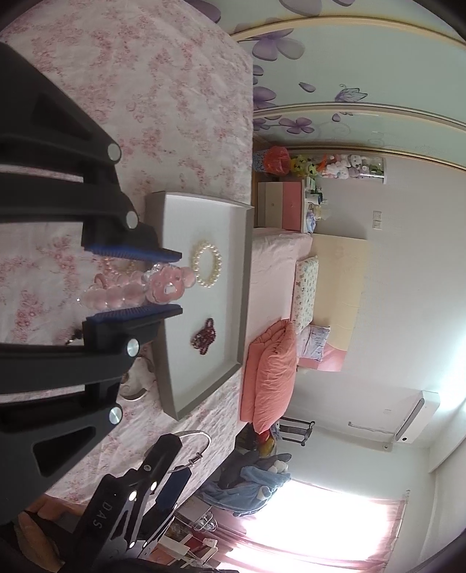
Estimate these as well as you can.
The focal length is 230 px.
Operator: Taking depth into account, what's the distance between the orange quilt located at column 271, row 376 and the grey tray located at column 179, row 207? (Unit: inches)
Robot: 47.0 inches
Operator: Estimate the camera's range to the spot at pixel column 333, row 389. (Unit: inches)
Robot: 94.6 inches
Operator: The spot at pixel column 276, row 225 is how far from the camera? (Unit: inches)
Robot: 75.6 inches
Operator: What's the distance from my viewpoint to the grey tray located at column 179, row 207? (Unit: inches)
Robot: 10.9 inches
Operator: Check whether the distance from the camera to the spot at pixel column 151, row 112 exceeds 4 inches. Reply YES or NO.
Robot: YES
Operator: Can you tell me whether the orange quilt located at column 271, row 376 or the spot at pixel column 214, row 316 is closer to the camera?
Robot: the spot at pixel column 214, row 316
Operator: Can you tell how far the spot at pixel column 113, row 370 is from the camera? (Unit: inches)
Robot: 2.5 inches
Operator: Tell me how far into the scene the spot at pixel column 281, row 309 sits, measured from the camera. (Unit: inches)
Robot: 65.0 inches
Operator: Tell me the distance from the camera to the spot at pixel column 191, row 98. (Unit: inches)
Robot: 9.4 inches
